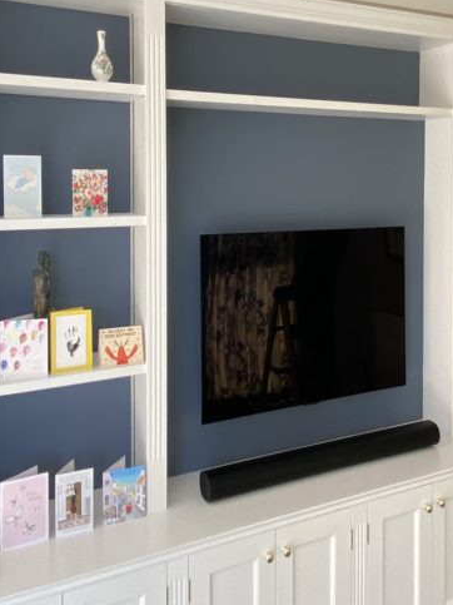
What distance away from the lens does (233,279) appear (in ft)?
9.17

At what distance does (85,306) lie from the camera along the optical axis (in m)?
2.64

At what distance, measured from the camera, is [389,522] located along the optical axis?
109 inches

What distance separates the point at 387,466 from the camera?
2928 millimetres

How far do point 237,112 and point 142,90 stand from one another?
0.53m

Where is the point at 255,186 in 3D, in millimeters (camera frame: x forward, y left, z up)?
(2980, -106, 406)

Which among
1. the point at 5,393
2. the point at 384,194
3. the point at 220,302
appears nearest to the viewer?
the point at 5,393

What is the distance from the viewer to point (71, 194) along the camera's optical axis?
8.42ft

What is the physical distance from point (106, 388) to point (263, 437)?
2.19ft

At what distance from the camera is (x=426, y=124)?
3.36 m

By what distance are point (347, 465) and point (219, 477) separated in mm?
537

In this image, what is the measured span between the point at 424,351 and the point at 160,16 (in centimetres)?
171

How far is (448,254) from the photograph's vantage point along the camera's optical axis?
3.26 m

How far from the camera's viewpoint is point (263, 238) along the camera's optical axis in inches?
112

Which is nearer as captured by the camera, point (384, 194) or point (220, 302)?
point (220, 302)

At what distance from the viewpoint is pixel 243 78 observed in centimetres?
293

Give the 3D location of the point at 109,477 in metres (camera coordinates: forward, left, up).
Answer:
(2.49, 0.36, -0.53)

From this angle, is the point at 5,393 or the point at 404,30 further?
the point at 404,30

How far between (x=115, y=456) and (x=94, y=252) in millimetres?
672

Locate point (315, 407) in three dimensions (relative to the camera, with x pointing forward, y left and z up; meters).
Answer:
(3.16, -0.35, -0.41)

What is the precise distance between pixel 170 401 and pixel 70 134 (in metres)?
0.92

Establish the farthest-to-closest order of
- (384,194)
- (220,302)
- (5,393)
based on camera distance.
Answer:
(384,194) > (220,302) > (5,393)

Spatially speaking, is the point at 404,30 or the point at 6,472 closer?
the point at 6,472
